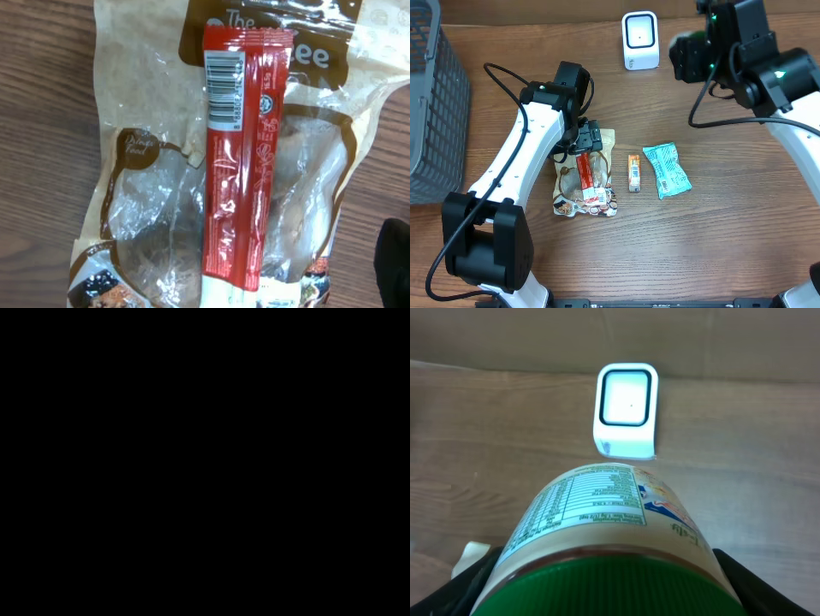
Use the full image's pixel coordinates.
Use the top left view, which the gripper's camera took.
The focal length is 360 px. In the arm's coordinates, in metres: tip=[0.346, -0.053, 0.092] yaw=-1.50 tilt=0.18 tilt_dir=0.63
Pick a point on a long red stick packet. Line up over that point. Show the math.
Long red stick packet: at (239, 166)
Spot straight below the gripper: (192, 139)
Error right in the image ≈ 0.020 m
Error up in the image ≈ -0.008 m
Image right, in the arm's axes = (cos(yaw), sin(yaw)) = (cos(-1.50), sin(-1.50)) = (0.071, -0.997)
Image up, in the arm's axes = (-sin(yaw), cos(yaw)) = (0.997, 0.071)
Move = error right * image right + error up * image up = 0.020 * (0.071, -0.997) + (-0.008) * (0.997, 0.071) = (-0.007, -0.021) m
New position = tip + move = (0.346, -0.053) + (-0.007, -0.021) = (0.339, -0.074) m
Distance to move = sqrt((-0.007)^2 + (-0.021)^2) = 0.022 m
Lined up already (within 0.02 m)? 0.022 >= 0.02, so no
